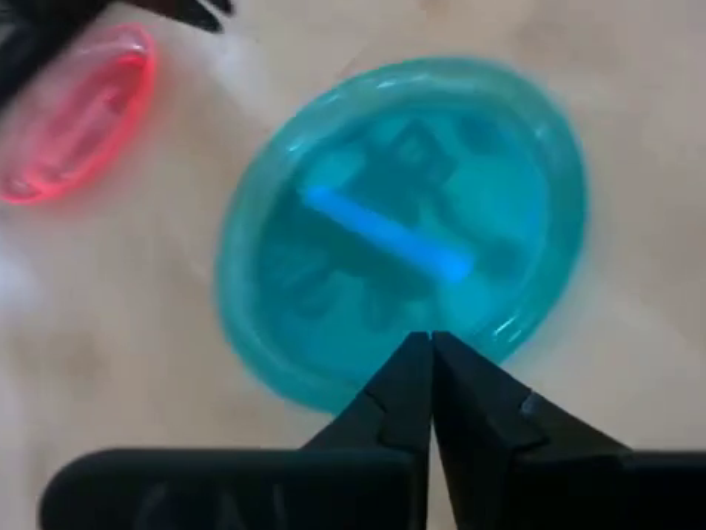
Input: Estimate how far from the lens the spot at column 281, row 159 is. (Unit: meters) Return JSON.
Output: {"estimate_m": 0.240}
Input: Checking: how far is the spot at column 299, row 400 from the spot at column 141, row 187 in meters? Return JSON.
Output: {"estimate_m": 0.186}
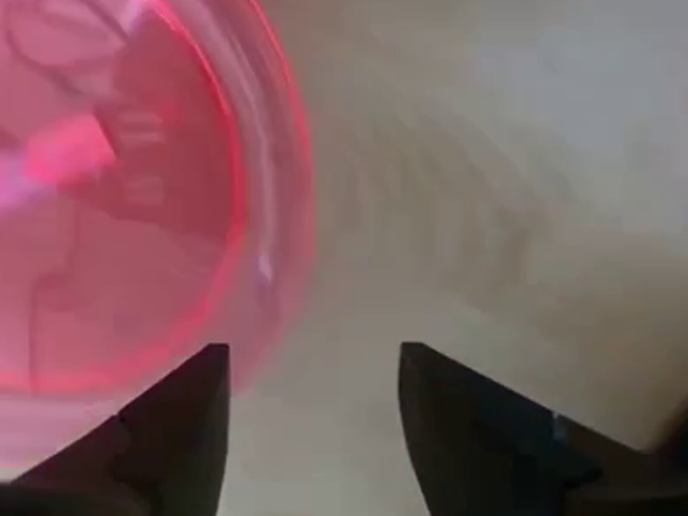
Input: Estimate how far from the lens the spot at column 18, row 271 is. (Unit: meters) Return JSON.
Output: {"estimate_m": 0.140}
Input: Checking: how far is the spot at column 535, row 495 from the spot at column 278, row 235 in meters? Return JSON.
Output: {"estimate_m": 0.091}
